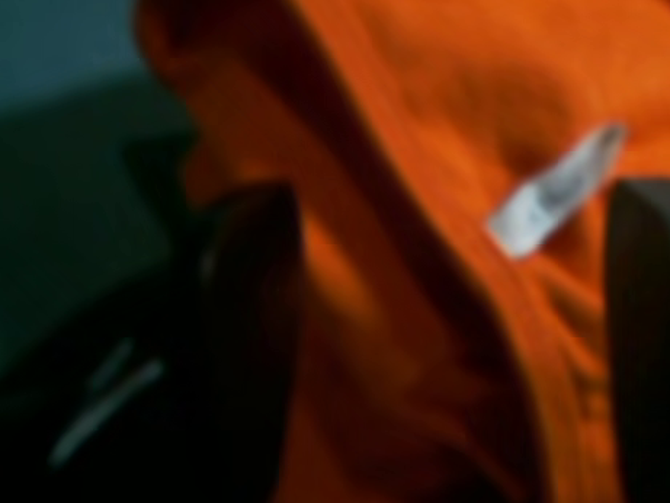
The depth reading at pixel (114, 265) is 0.179 metres.
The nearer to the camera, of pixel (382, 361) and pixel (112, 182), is pixel (382, 361).
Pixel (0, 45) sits 0.186 metres from the camera.
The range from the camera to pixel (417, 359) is 0.141 metres.
